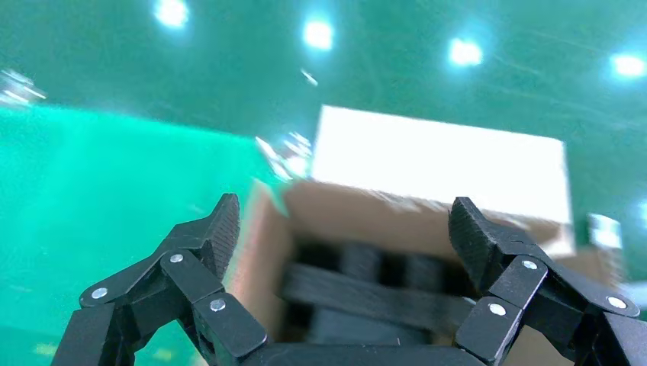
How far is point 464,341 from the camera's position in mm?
74

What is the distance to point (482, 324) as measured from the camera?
0.257ft

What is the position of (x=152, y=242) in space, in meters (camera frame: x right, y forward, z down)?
(-0.237, 0.454, 0.077)

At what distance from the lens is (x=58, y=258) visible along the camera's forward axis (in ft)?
1.48

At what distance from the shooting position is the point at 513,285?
3.60 inches

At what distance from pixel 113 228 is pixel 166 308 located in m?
0.44

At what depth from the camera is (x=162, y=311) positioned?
98 mm

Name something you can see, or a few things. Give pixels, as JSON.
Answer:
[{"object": "carton", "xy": [427, 210]}]

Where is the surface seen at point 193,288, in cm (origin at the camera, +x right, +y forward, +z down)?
(-3.5, 8.8, 2.7)

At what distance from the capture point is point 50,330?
0.42m

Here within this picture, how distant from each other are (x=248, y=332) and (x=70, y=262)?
0.50m

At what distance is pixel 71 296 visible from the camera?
0.44 meters

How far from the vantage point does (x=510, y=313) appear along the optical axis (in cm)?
8.2

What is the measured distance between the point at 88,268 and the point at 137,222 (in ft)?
0.28
